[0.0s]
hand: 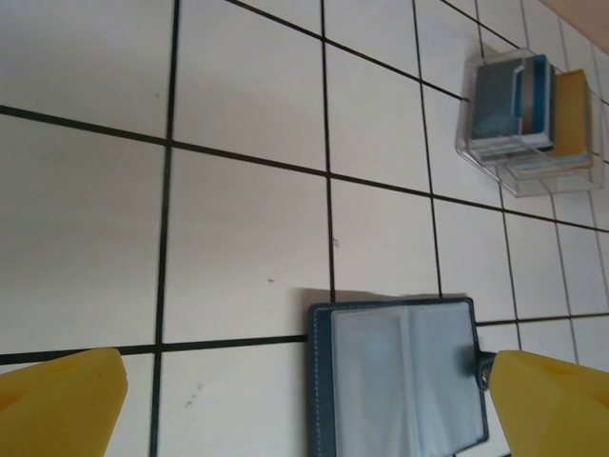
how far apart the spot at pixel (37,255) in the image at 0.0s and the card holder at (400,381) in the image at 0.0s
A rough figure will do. My estimate is 20 centimetres.
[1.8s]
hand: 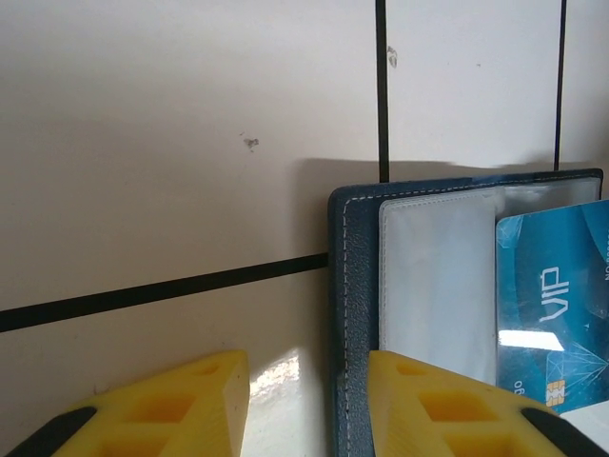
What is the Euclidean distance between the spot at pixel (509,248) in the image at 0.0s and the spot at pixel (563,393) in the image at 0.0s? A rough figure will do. I'd say 31 centimetres.
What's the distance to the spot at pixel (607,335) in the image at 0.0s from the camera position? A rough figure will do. Close to 42 centimetres.
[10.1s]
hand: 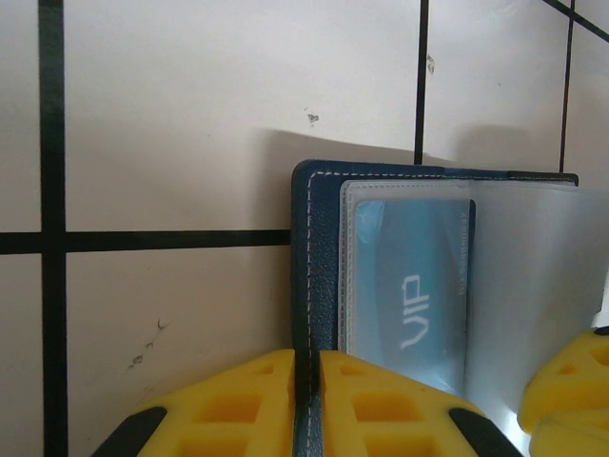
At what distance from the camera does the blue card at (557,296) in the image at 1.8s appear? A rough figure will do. Looks like 14 centimetres.
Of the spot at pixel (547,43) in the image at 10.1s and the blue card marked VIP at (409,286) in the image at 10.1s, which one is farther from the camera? The more distant is the spot at pixel (547,43) in the image at 10.1s.
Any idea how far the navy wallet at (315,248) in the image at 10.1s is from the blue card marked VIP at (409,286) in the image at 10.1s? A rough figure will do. My estimate is 4 centimetres.
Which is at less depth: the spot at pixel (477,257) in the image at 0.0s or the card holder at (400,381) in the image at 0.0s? That would be the card holder at (400,381) in the image at 0.0s.
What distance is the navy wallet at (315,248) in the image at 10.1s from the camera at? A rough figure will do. About 9 centimetres from the camera.
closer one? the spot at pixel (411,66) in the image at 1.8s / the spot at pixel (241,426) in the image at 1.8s The spot at pixel (241,426) in the image at 1.8s.
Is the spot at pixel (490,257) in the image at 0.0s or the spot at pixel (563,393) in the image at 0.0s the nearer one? Looks like the spot at pixel (563,393) in the image at 0.0s.
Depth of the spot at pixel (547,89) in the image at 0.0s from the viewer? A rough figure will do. I'd estimate 31 centimetres.
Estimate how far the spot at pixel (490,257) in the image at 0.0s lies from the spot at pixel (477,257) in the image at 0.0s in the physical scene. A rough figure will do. Around 2 centimetres.
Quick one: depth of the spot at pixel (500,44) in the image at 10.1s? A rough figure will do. Its depth is about 14 centimetres.
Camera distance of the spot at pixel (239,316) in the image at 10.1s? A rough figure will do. Around 9 centimetres.
